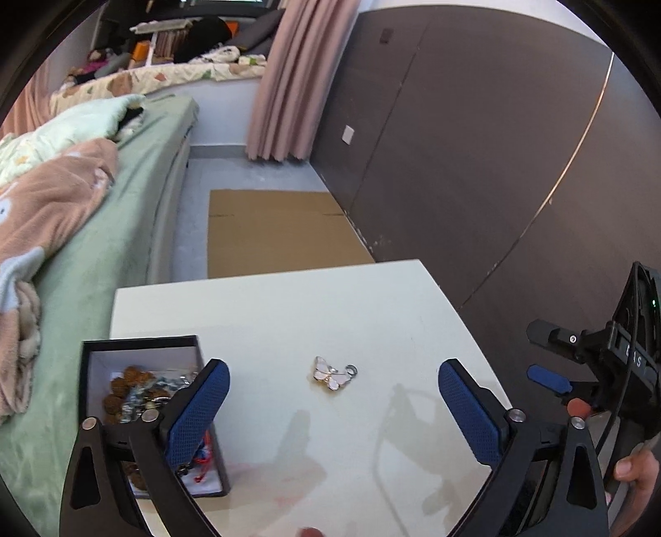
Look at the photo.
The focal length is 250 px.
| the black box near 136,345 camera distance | 0.145 metres |
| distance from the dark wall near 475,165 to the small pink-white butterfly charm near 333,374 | 0.702 metres |
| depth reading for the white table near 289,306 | 0.279 metres |
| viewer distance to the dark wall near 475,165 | 0.594 metres |
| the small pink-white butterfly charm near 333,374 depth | 0.238 metres |
